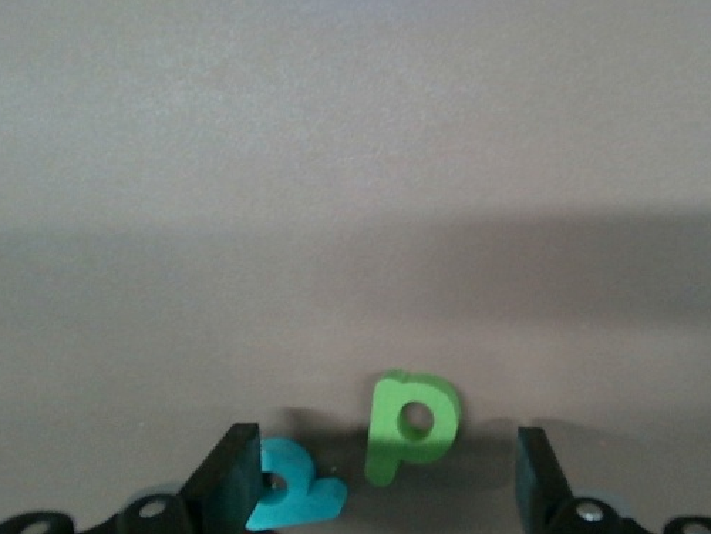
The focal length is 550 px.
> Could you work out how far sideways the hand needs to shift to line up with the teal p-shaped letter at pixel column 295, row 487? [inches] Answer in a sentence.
Laterally, the teal p-shaped letter at pixel column 295, row 487 lies away from the gripper tips by 1.1 inches to the left.
